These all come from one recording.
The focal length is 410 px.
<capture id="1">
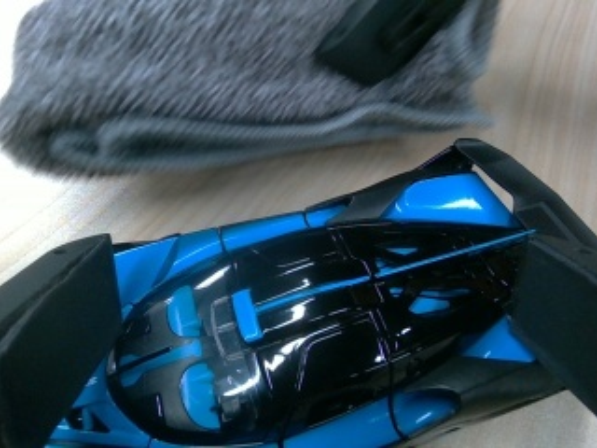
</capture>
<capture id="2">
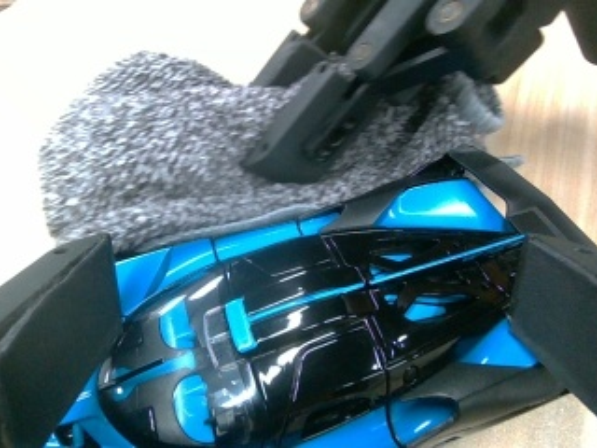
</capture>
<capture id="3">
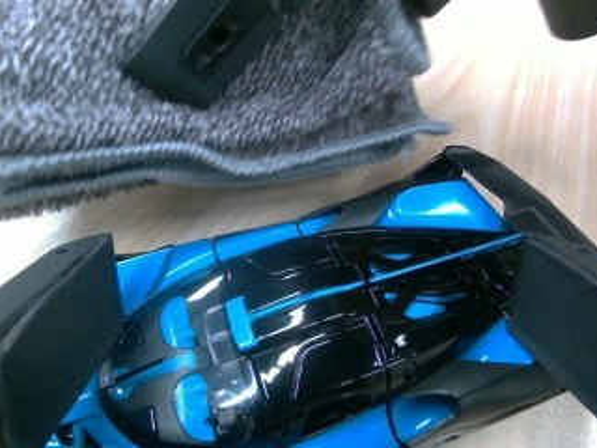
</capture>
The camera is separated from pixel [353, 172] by 6.3 inches.
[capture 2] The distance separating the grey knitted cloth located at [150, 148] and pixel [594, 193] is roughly 6.5 inches.
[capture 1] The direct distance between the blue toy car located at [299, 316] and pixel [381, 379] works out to 0.8 inches.
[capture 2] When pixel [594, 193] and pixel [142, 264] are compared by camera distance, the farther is pixel [594, 193].
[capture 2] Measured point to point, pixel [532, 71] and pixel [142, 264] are 8.4 inches apart.
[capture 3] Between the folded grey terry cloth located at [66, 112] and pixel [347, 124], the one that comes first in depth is the folded grey terry cloth located at [66, 112].
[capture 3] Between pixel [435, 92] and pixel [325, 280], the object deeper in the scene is pixel [435, 92].
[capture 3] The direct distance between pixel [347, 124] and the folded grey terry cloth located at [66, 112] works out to 3.0 inches.
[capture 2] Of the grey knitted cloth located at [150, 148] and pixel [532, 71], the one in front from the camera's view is the grey knitted cloth located at [150, 148].
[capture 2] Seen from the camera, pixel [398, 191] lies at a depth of 4.6 inches.
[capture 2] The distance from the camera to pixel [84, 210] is 4.1 inches.
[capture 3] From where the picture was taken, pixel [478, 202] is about 4.6 inches away.
